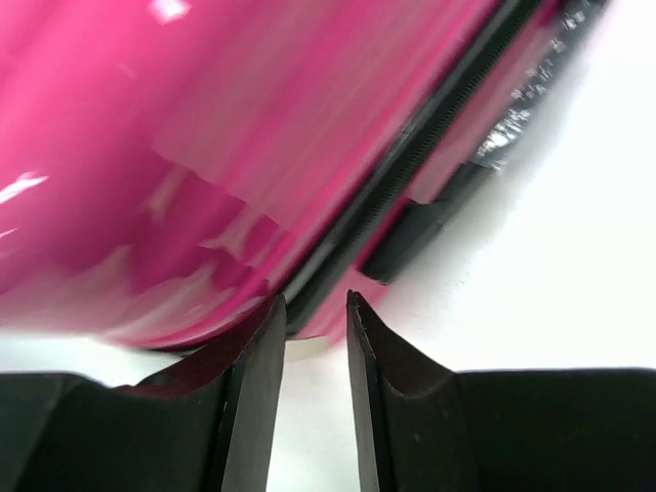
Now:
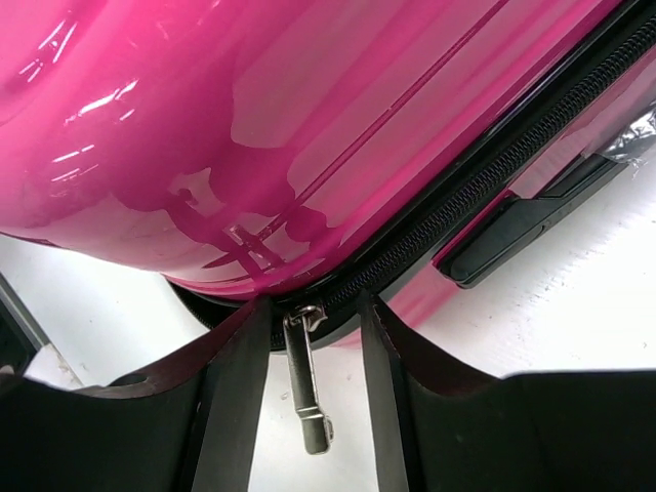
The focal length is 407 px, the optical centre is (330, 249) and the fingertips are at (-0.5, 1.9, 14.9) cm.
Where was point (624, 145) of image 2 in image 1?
[489, 152]
